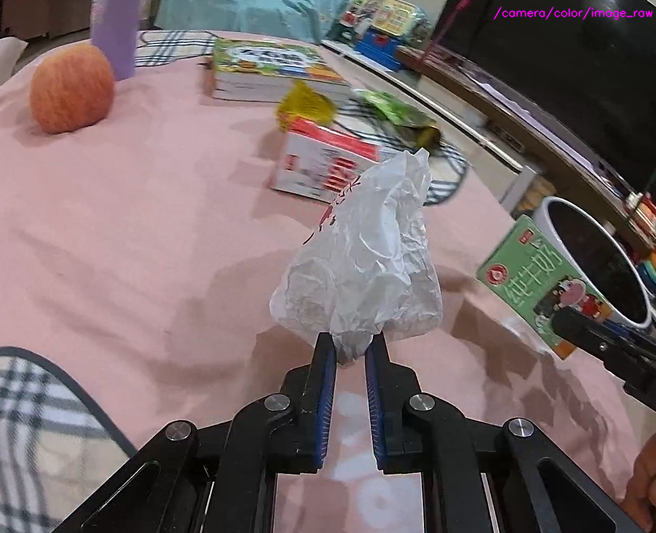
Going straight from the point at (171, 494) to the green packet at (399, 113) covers 39.2cm.
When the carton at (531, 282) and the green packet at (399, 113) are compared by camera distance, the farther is the green packet.
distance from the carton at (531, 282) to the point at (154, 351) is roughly 20.9cm
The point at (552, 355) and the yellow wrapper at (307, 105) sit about 28.2cm from each other.
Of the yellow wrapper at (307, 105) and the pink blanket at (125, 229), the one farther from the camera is the yellow wrapper.
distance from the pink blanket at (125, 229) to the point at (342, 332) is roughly 15.1cm
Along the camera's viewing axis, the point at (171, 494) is 4.8cm out.
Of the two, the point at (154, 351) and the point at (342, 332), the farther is the point at (154, 351).
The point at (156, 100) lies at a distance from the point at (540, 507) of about 39.1cm.
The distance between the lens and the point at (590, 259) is 36.0cm.
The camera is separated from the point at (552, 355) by 19.8cm.
